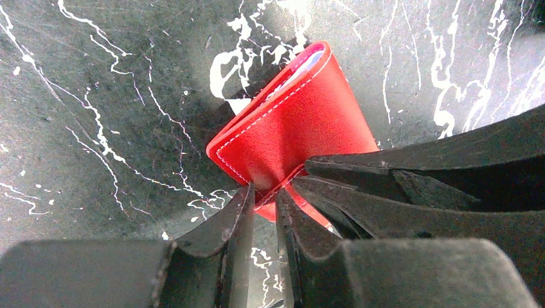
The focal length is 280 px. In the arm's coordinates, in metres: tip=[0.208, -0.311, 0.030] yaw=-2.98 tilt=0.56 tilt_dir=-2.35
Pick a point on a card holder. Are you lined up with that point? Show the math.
Card holder: pixel (301, 122)
Where the gripper would land: (263, 189)
Gap right in the picture ≈ 0.018 m
Gap up in the picture ≈ 0.039 m
Picture right, in the arm's axes = (cos(yaw), sin(yaw)) = (cos(-2.98), sin(-2.98)) = (-0.987, -0.161)
Picture up, in the arm's axes = (-sin(yaw), cos(yaw)) = (0.161, -0.987)
Move = gap right × picture right + gap up × picture up = 0.018 × (-0.987, -0.161) + 0.039 × (0.161, -0.987) = (-0.011, -0.041) m
Target = tip + move = (0.208, -0.311) + (-0.011, -0.041) = (0.197, -0.352) m
Distance to move = √((-0.011)² + (-0.041)²) = 0.042 m
Lined up (within 0.02 m)? 0.042 ≥ 0.02, so no
